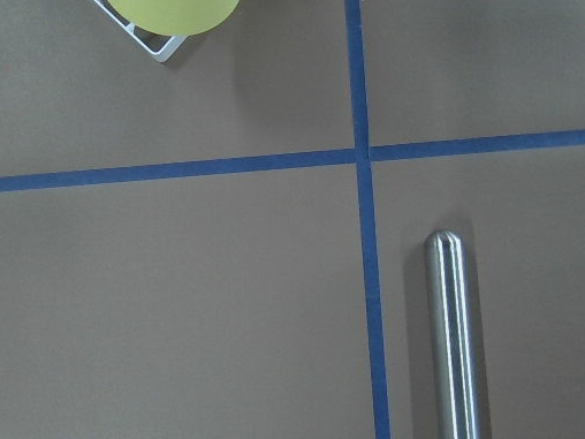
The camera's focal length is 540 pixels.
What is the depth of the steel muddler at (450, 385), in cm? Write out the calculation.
Physical size ≈ 2.5 cm
Opposite edges: (436, 387), (477, 384)
Size in the image = sqrt((477 - 436)^2 + (387 - 384)^2) = 41 px
Depth = focal length * physical size / size in the image = 540 * 2.5 / 41 = 32.9 cm
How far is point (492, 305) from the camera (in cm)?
35.3
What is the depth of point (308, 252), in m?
0.358
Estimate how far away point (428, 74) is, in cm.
35.1
